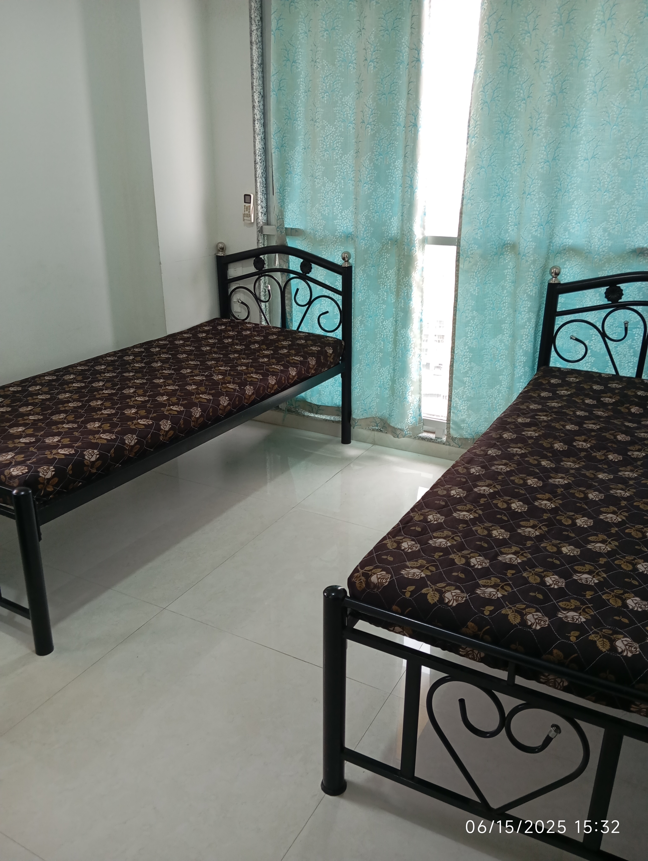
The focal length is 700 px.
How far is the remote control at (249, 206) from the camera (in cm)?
349.2
